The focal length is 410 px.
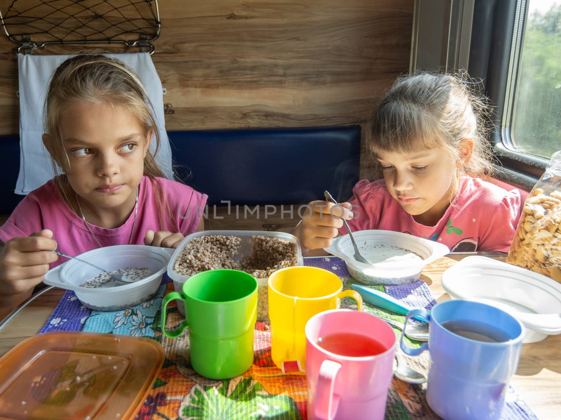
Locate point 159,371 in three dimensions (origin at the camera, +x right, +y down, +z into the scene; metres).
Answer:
(-0.19, 0.25, 0.64)

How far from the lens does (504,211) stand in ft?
4.53

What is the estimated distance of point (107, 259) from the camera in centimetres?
98

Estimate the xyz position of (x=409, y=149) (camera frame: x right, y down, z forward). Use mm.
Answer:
(401, -188, 1284)

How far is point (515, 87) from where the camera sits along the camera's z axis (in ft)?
5.63

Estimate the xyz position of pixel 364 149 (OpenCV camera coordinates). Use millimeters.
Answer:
(449, -327, 2220)

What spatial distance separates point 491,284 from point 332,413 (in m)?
0.56

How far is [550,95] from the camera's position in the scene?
1533mm

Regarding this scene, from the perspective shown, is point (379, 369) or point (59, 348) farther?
point (59, 348)

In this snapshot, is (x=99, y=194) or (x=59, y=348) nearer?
(x=59, y=348)

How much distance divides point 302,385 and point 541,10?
1.64m

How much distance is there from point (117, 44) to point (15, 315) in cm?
161

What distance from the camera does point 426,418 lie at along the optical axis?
548mm

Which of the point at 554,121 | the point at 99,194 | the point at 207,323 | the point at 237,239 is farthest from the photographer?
the point at 554,121

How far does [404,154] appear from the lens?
4.22ft

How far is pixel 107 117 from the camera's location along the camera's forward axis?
3.79 ft

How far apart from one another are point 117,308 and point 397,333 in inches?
21.3

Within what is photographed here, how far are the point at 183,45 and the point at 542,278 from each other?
5.98ft

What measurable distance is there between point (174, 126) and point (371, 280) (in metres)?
1.54

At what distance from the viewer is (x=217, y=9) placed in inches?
77.8

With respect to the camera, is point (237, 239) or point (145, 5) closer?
point (237, 239)

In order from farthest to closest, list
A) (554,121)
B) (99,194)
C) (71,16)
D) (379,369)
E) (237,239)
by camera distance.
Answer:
(71,16)
(554,121)
(99,194)
(237,239)
(379,369)

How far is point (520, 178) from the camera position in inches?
61.1
